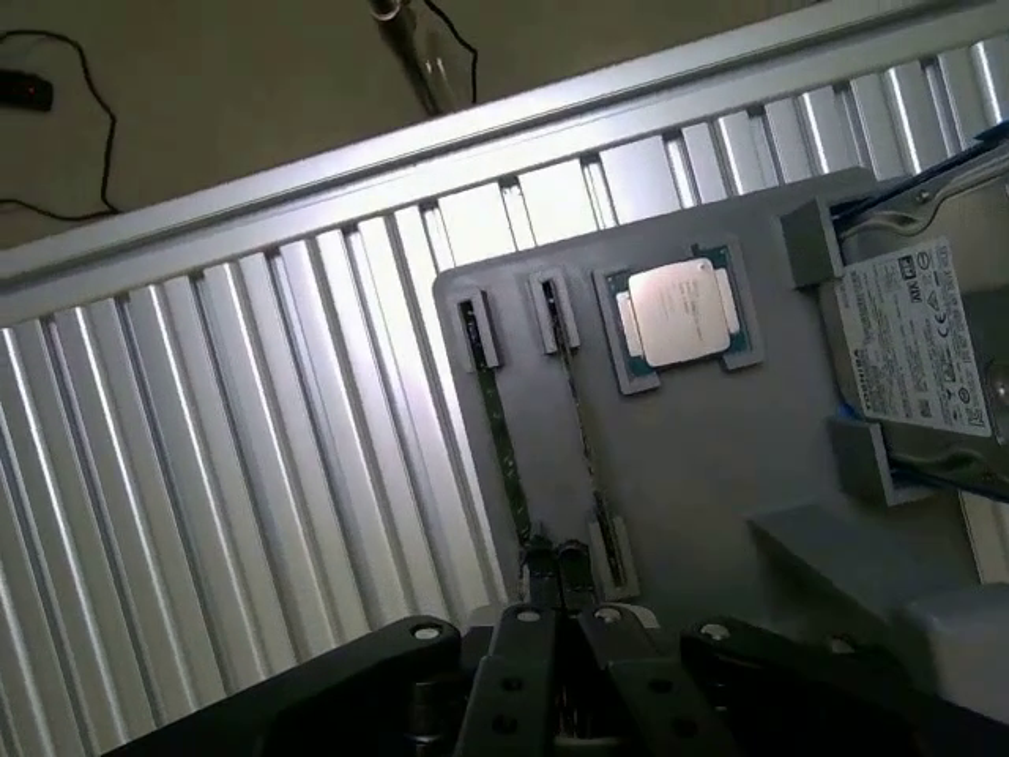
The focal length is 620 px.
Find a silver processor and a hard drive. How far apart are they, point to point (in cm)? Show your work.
Silver processor: at (681, 309), depth ≈ 26.6 cm
Hard drive: at (923, 338), depth ≈ 20.1 cm
Offset across the image ≈ 6.3 cm
Depth offset = 26.6 − 20.1 = 6.5 cm
Total distance = √(offset across the image² + depth offset²) = √(6.3² + 6.5²) = 9.1 cm
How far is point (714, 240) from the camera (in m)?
0.27
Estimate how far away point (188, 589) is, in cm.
30.7
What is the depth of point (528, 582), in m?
0.13
